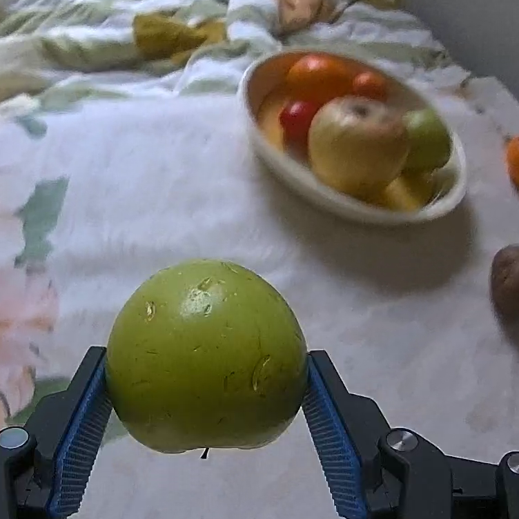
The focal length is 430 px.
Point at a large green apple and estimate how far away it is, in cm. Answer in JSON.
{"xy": [206, 361], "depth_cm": 8.9}
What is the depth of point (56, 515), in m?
0.063
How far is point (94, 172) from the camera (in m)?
0.288
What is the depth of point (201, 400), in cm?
8.8
